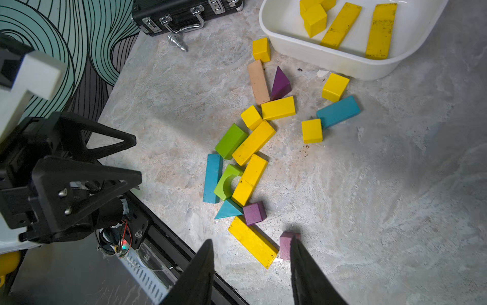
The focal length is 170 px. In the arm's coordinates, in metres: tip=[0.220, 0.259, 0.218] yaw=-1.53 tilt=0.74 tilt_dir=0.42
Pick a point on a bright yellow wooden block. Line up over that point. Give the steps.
Bright yellow wooden block: pixel (251, 238)
Where the gripper would land: (289, 210)
Offset right in the picture ~ -0.065 m
Offset up in the picture ~ -0.045 m
Picture right, in the arm's axes = (cos(yaw), sin(yaw)) = (cos(-1.53), sin(-1.53)) = (0.041, -0.999)
Picture up, in the arm's axes = (-sin(yaw), cos(yaw)) = (0.999, 0.041)
Move = offset right * picture right + offset up * picture up = -0.065 * (0.041, -0.999) + (-0.045) * (0.999, 0.041) = (-0.048, 0.063) m
Goal = tip + move = (0.220, 0.259) + (-0.048, 0.063) = (0.172, 0.322) m
Length of the move = sqrt((-0.048)**2 + 0.063**2) = 0.079 m
Lined up to begin with (within 0.02 m)? 0.079 >= 0.02, so no
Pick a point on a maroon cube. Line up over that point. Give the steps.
Maroon cube: pixel (254, 212)
Where the gripper would land: (289, 210)
Offset right in the picture ~ -0.054 m
Offset up in the picture ~ -0.003 m
Picture right, in the arm's axes = (cos(yaw), sin(yaw)) = (cos(-1.53), sin(-1.53)) = (0.041, -0.999)
Picture up, in the arm's axes = (-sin(yaw), cos(yaw)) = (0.999, 0.041)
Move = offset right * picture right + offset up * picture up = -0.054 * (0.041, -0.999) + (-0.003) * (0.999, 0.041) = (-0.005, 0.054) m
Goal = tip + move = (0.220, 0.259) + (-0.005, 0.054) = (0.215, 0.313) m
Length of the move = sqrt((-0.005)**2 + 0.054**2) = 0.054 m
Lined up to begin with (within 0.02 m)? 0.054 >= 0.02, so no
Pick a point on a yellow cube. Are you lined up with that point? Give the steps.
Yellow cube: pixel (335, 85)
Where the gripper would land: (289, 210)
Offset right in the picture ~ 0.084 m
Offset up in the picture ~ 0.185 m
Picture right, in the arm's axes = (cos(yaw), sin(yaw)) = (cos(-1.53), sin(-1.53)) = (0.041, -0.999)
Picture up, in the arm's axes = (-sin(yaw), cos(yaw)) = (0.999, 0.041)
Move = offset right * picture right + offset up * picture up = 0.084 * (0.041, -0.999) + 0.185 * (0.999, 0.041) = (0.188, -0.076) m
Goal = tip + move = (0.220, 0.259) + (0.188, -0.076) = (0.408, 0.183) m
Length of the move = sqrt(0.188**2 + (-0.076)**2) = 0.203 m
Lined up (within 0.02 m)? 0.203 >= 0.02, so no
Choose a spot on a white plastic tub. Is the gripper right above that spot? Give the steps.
White plastic tub: pixel (418, 14)
Where the gripper would land: (289, 210)
Offset right in the picture ~ 0.213 m
Offset up in the picture ~ 0.282 m
Picture right, in the arm's axes = (cos(yaw), sin(yaw)) = (cos(-1.53), sin(-1.53)) = (0.041, -0.999)
Picture up, in the arm's axes = (-sin(yaw), cos(yaw)) = (0.999, 0.041)
Move = offset right * picture right + offset up * picture up = 0.213 * (0.041, -0.999) + 0.282 * (0.999, 0.041) = (0.290, -0.201) m
Goal = tip + move = (0.220, 0.259) + (0.290, -0.201) = (0.510, 0.058) m
Length of the move = sqrt(0.290**2 + (-0.201)**2) = 0.353 m
Lined up (within 0.02 m)? 0.353 >= 0.02, so no
